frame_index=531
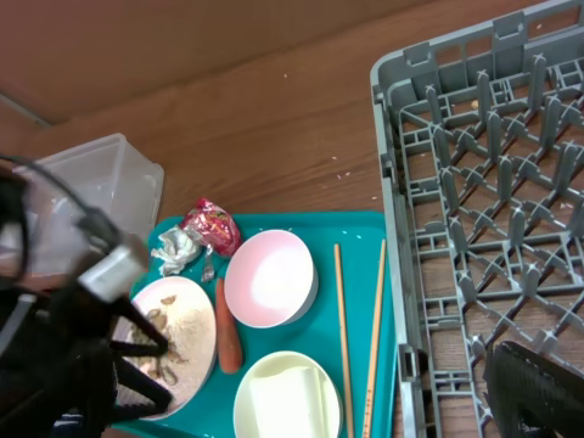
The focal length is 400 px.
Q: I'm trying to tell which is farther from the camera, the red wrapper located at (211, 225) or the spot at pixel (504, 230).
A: The red wrapper located at (211, 225)
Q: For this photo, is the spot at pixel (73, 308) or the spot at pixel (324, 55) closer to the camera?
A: The spot at pixel (73, 308)
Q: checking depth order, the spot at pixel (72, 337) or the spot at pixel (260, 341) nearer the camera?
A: The spot at pixel (72, 337)
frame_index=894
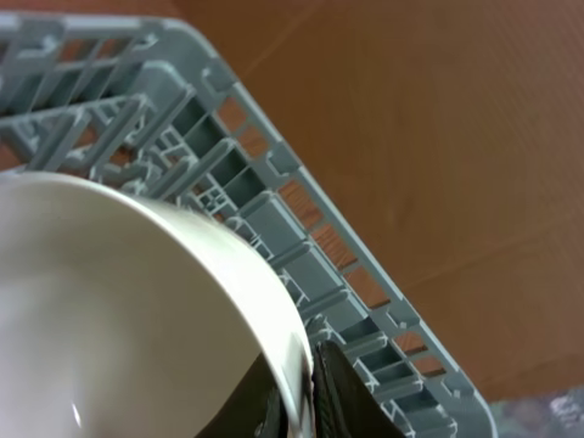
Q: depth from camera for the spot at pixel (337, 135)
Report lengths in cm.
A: 50.6 cm
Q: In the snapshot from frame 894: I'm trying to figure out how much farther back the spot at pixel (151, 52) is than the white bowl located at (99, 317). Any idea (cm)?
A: 19.7 cm
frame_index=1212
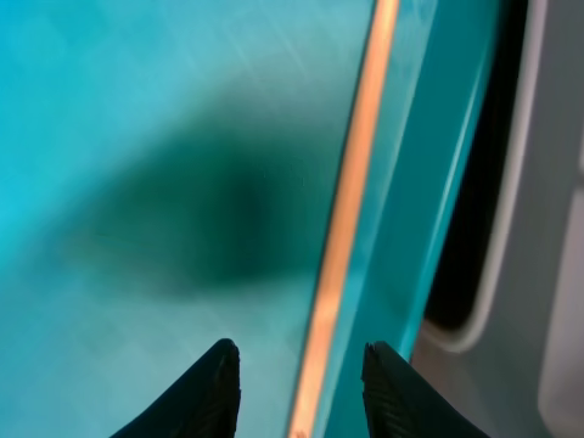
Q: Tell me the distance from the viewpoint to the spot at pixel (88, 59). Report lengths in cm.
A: 10.8 cm
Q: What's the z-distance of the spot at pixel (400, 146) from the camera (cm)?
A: 12.4 cm
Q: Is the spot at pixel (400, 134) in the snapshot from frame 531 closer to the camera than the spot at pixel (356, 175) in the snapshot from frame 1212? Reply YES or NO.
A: NO
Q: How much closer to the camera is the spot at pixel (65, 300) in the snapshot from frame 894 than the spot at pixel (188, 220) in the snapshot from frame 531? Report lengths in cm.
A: 45.1 cm
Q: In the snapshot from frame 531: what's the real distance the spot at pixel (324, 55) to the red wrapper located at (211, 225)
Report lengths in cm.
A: 34.0 cm
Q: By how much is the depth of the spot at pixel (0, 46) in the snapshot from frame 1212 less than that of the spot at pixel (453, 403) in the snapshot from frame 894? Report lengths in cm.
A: 28.5 cm
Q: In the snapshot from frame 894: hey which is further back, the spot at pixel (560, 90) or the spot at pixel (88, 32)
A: The spot at pixel (560, 90)
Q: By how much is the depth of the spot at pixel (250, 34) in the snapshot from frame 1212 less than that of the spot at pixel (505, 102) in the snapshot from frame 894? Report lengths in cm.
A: 30.3 cm
